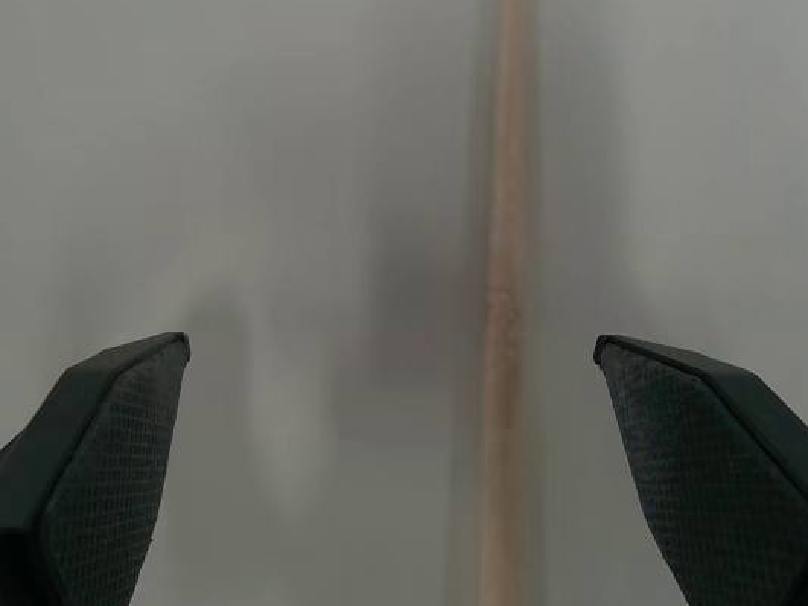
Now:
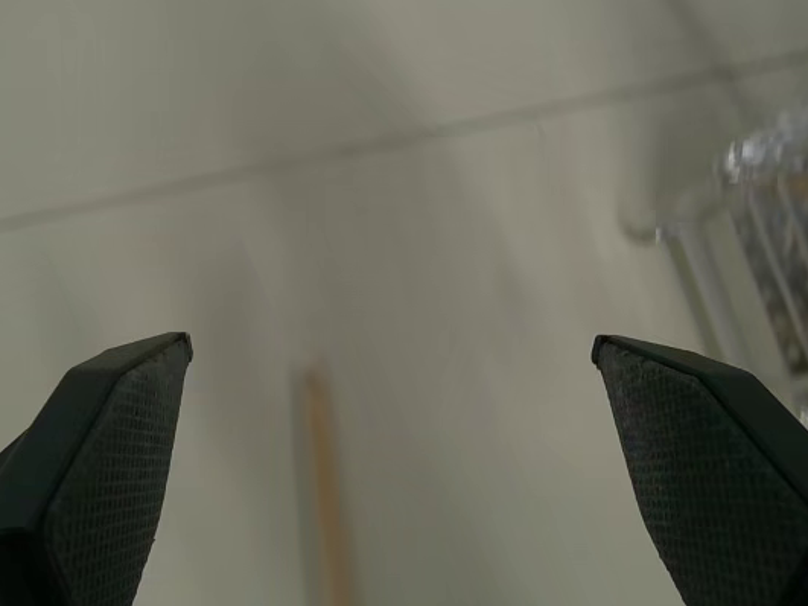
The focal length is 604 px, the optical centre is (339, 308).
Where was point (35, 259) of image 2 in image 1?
out of view
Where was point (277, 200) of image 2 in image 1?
out of view
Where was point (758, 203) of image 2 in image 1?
out of view
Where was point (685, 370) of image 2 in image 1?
on the gripper
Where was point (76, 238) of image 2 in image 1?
out of view
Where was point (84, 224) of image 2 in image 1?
out of view
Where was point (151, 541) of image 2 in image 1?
on the gripper
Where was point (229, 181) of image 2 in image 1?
out of view
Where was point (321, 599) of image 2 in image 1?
out of view
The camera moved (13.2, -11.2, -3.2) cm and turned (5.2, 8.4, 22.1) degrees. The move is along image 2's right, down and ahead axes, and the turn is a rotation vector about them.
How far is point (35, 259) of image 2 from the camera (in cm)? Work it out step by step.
Same point in image 1: out of view, so can't triangulate
Estimated depth ≈ 19.2 cm
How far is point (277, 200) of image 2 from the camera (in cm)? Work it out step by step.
Same point in image 1: out of view, so can't triangulate
Estimated depth ≈ 20.4 cm
